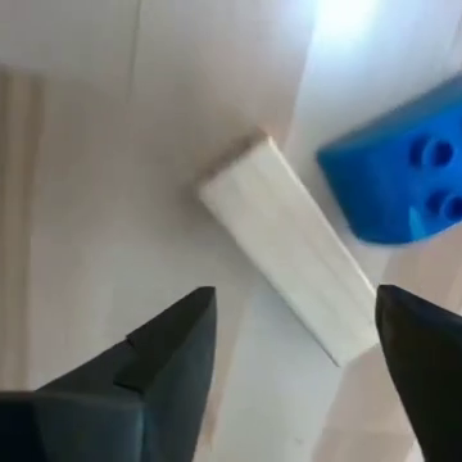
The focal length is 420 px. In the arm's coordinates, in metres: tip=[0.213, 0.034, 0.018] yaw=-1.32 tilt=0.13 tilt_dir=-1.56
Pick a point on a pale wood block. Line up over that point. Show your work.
Pale wood block: pixel (254, 196)
Spot straight below the gripper: (287, 259)
Offset right in the picture ≈ -0.010 m
Offset up in the picture ≈ 0.021 m
Picture right, in the arm's axes = (cos(yaw), sin(yaw)) = (cos(-1.32), sin(-1.32)) = (0.248, -0.969)
Picture up, in the arm's axes = (-sin(yaw), cos(yaw)) = (0.969, 0.248)
Move = offset right × picture right + offset up × picture up = -0.010 × (0.248, -0.969) + 0.021 × (0.969, 0.248) = (0.018, 0.015) m
New position = tip + move = (0.213, 0.034) + (0.018, 0.015) = (0.231, 0.049) m
Length of the move = √(0.018² + 0.015²) = 0.023 m
Lined up already (within 0.02 m)? 0.023 ≥ 0.02, so no
